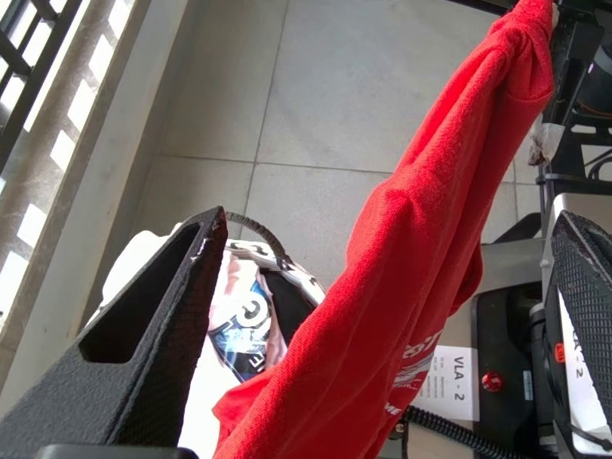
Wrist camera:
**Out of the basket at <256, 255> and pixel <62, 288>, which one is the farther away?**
Pixel <62, 288>

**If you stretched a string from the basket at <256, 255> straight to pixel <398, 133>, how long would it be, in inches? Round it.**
About 25 in

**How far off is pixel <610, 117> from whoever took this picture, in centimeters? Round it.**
About 59 cm

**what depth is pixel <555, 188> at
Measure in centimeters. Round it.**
About 57 cm

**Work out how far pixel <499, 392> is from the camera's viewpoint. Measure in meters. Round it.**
About 0.68 m

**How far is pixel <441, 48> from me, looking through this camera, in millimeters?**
About 1315 mm

